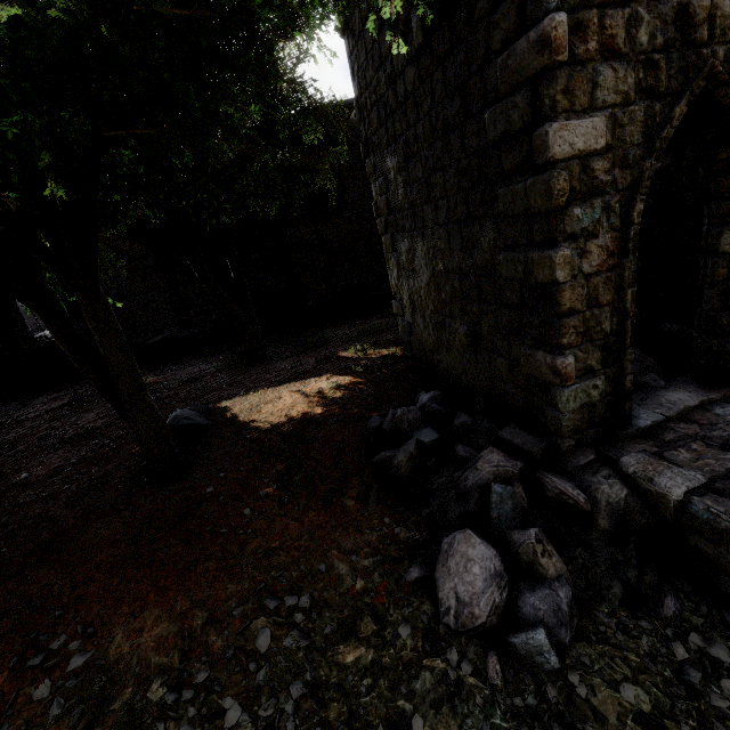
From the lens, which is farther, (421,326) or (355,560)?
(421,326)

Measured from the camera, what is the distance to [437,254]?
672 centimetres

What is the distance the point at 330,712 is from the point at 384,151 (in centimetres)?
879

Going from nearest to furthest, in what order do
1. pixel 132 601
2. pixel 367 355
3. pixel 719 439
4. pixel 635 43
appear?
pixel 635 43 → pixel 132 601 → pixel 719 439 → pixel 367 355

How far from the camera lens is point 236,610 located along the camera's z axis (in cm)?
407

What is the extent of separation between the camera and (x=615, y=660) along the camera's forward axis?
11.5ft

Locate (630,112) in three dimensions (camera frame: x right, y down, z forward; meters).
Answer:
(2.78, -2.64, 3.82)

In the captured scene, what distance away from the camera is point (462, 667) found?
11.6 ft

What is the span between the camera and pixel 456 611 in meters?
3.80

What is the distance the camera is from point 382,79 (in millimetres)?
6793

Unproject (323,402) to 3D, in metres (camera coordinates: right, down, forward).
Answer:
(-0.92, 0.82, 8.04)

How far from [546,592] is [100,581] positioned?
5.21 metres

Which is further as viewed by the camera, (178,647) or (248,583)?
(248,583)

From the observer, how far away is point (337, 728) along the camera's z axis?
322cm

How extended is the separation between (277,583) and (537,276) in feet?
15.6

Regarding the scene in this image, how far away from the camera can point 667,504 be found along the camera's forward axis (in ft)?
13.4

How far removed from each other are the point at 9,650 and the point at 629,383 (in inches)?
310

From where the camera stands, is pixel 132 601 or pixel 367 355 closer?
pixel 132 601

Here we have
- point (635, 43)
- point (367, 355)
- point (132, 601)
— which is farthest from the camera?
point (367, 355)

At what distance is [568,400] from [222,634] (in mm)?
4816

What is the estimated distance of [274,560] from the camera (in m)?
4.58

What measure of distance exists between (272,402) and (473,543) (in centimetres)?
579

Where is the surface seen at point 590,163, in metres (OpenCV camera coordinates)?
(2.38, -2.13, 3.86)
